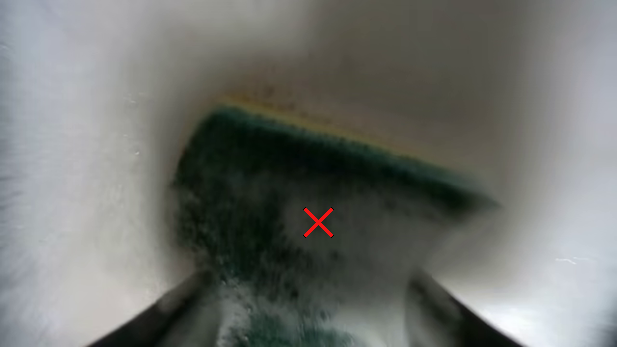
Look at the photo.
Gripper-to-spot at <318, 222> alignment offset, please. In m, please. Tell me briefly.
0.003 m right and 0.023 m up should do it.

